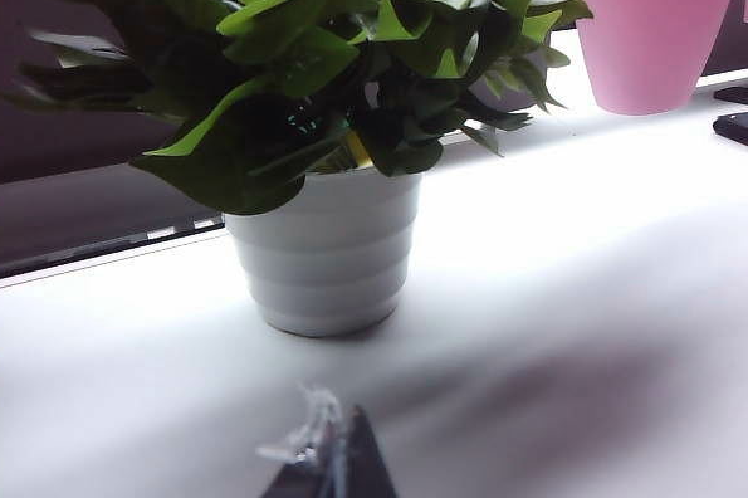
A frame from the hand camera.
How big is the sideways gap from the hand to the potted plant @ [316, 133], and which way in centimetres? A rough figure will do. Number only. Use signs: + is right.
-3

Is the potted plant @ [316, 133] beyond where the jaws end up after a 30 centimeters advance along their pointing direction? True or false?
false

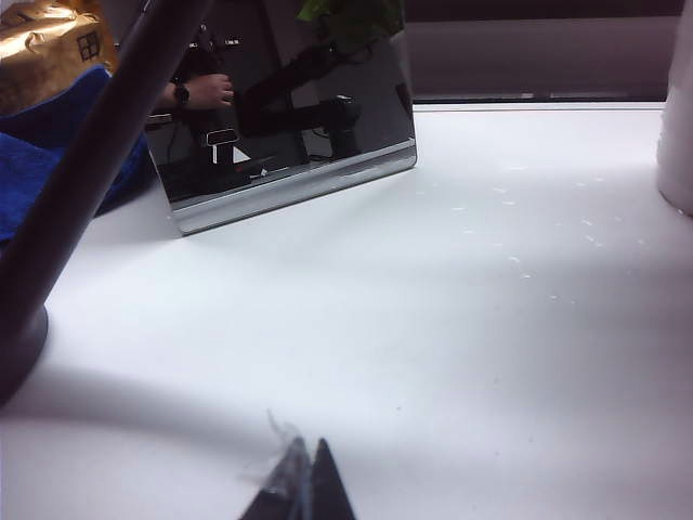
How big is the sideways gap from the hand to the dark pole @ [76, 195], and which way in centimetres? A rough figure will do. Number only. Count right as positive.
-11

Is the dark pole @ [76, 195] beyond where the jaws end up after a 30 centimeters advance along their pointing direction? True or false?
false

